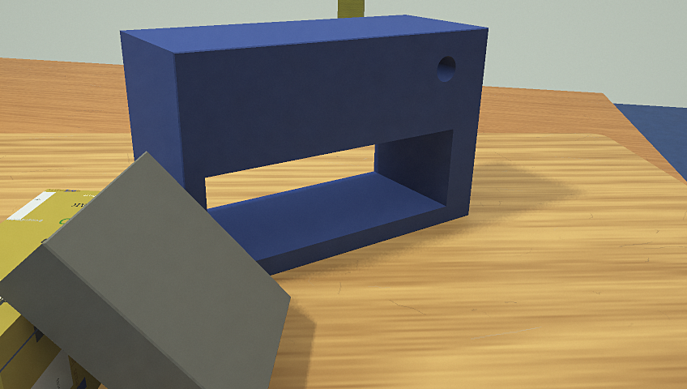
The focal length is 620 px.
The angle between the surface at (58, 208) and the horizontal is 0°.
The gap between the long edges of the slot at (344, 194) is 0.045 metres.
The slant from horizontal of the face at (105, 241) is 48°.
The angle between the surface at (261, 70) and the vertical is 0°.
